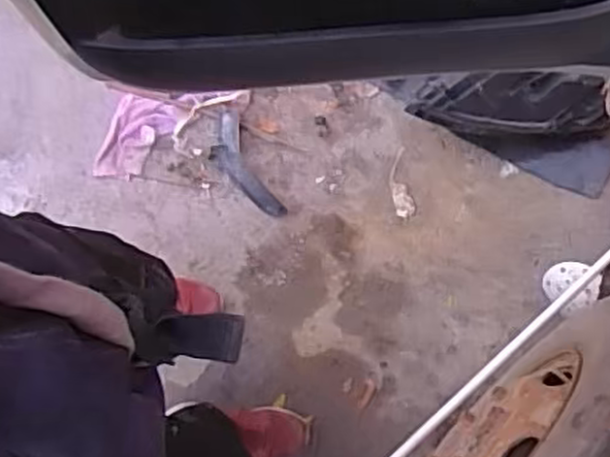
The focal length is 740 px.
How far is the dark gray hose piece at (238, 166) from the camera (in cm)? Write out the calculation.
Edges: (223, 110), (277, 217)
Real span: about 25.6 cm
Span in pixels = sqrt((277 - 223)^2 + (217 - 110)^2) = 120 px
Distance = focal length * real span / span in pixels = 740 * 25.6 / 120 = 157.9 cm
